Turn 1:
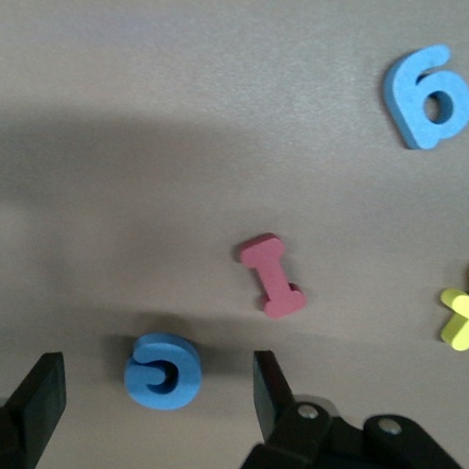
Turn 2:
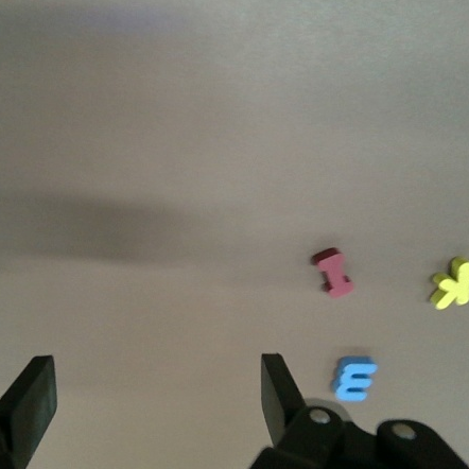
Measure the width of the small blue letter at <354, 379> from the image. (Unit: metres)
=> About 0.03 metres
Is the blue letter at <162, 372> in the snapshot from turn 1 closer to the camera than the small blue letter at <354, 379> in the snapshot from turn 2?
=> Yes
